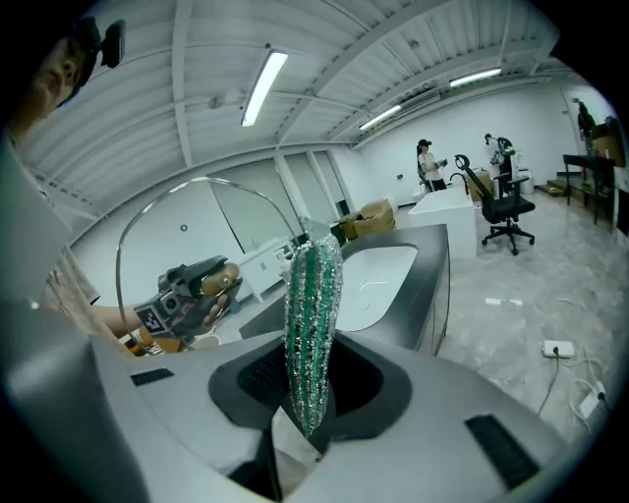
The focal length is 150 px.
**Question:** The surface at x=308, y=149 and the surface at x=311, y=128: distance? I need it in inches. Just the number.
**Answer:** 24.4

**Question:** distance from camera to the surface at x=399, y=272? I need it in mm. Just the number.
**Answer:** 437

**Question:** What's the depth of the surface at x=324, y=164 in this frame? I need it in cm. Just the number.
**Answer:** 414.7

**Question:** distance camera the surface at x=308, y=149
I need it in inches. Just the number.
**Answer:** 139.6

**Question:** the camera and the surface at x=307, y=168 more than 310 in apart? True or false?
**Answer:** false

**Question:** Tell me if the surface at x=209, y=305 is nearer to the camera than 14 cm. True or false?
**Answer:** false

